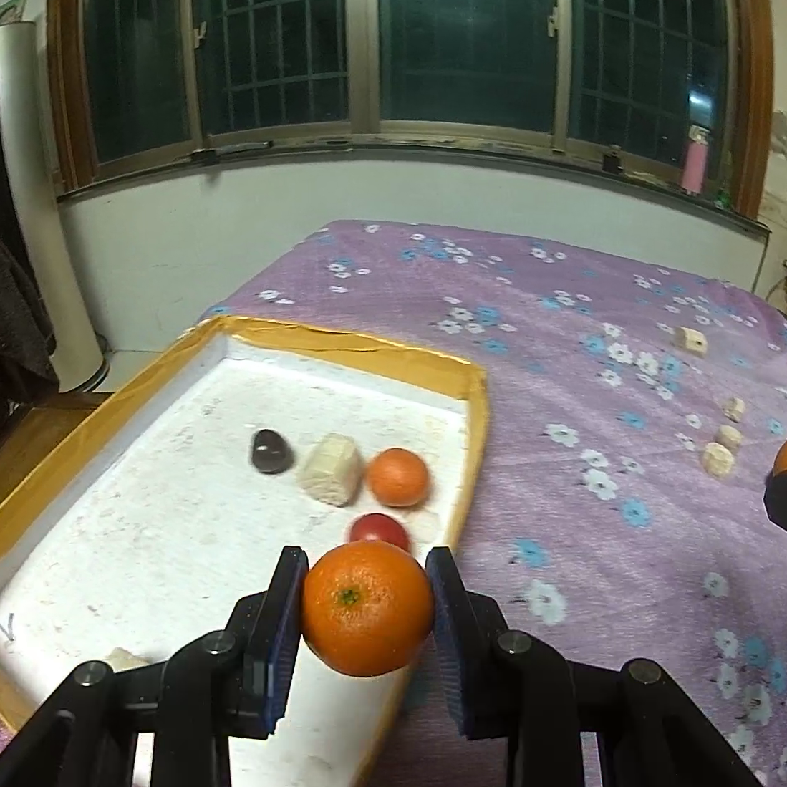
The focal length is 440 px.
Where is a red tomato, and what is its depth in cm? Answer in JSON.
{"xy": [372, 527], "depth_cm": 20.3}
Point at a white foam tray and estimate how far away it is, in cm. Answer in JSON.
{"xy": [182, 530], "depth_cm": 22.4}
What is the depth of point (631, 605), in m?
0.188
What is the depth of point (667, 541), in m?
0.214
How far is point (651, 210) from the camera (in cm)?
95.7
